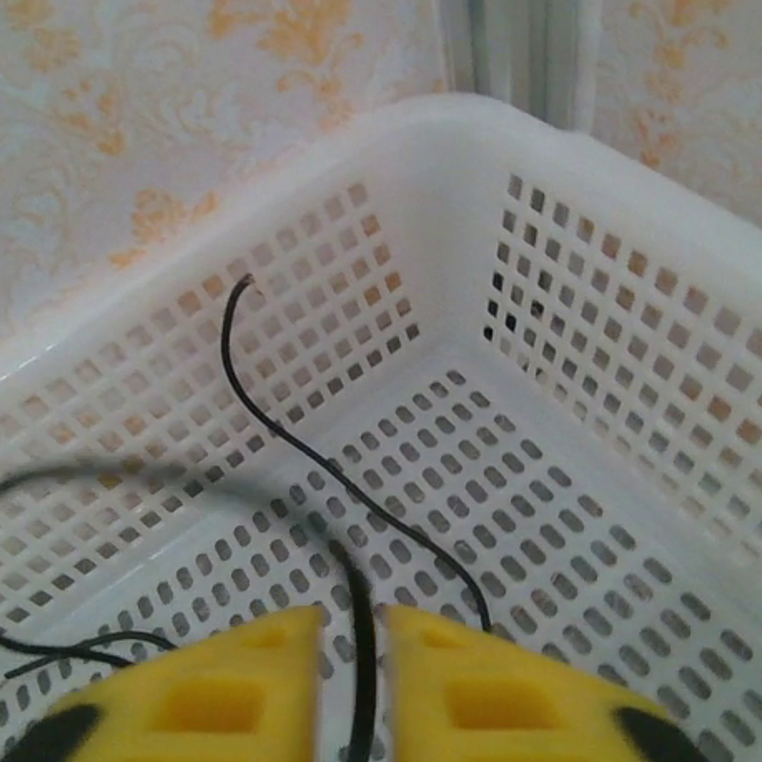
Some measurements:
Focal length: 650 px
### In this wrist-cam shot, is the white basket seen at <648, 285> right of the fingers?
Yes.

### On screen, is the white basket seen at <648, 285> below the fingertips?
No.

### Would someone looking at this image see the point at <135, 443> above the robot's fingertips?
Yes.

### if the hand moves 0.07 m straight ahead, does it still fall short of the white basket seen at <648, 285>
Yes.

